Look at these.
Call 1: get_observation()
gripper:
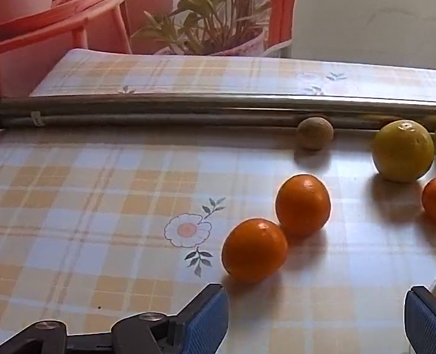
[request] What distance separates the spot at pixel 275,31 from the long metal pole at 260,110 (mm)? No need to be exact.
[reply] The spot at pixel 275,31 and the long metal pole at 260,110 are 883mm apart.
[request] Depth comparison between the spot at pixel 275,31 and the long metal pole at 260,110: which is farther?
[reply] Comparing the long metal pole at 260,110 and the spot at pixel 275,31, the more distant object is the spot at pixel 275,31.
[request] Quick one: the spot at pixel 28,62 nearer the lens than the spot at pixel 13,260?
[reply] no
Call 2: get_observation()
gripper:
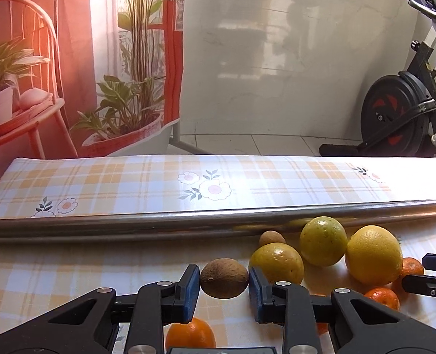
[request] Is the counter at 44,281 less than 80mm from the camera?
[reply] no
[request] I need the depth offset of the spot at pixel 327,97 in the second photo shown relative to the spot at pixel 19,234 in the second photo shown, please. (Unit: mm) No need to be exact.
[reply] Seen from the camera, the spot at pixel 327,97 in the second photo shown lies further off than the spot at pixel 19,234 in the second photo shown by about 1156mm.
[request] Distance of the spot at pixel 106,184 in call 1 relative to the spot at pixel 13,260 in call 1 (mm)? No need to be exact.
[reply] The distance from the spot at pixel 13,260 in call 1 to the spot at pixel 106,184 in call 1 is 93mm.
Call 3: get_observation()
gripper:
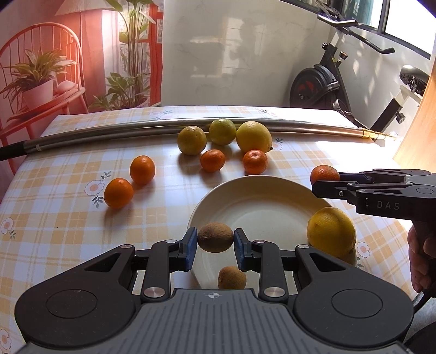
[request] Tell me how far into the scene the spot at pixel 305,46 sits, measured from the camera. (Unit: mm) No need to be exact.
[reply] Looking through the camera, the spot at pixel 305,46 is about 1209mm away.
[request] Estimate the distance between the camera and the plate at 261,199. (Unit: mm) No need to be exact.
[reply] The plate at 261,199 has a depth from the camera of 263mm.
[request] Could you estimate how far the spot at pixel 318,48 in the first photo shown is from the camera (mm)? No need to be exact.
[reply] From the look of it, the spot at pixel 318,48 in the first photo shown is 1461mm from the camera.
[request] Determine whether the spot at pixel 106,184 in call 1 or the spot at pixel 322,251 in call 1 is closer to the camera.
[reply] Comparing the spot at pixel 106,184 in call 1 and the spot at pixel 322,251 in call 1, the smaller distance from the camera belongs to the spot at pixel 322,251 in call 1.
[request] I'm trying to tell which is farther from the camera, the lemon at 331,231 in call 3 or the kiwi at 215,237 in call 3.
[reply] Given the lemon at 331,231 in call 3 and the kiwi at 215,237 in call 3, the farther one from the lens is the lemon.
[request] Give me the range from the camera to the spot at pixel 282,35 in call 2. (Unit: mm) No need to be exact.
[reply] The range from the camera to the spot at pixel 282,35 in call 2 is 1153mm.
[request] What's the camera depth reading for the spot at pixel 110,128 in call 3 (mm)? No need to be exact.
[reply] The spot at pixel 110,128 in call 3 has a depth from the camera of 324mm.
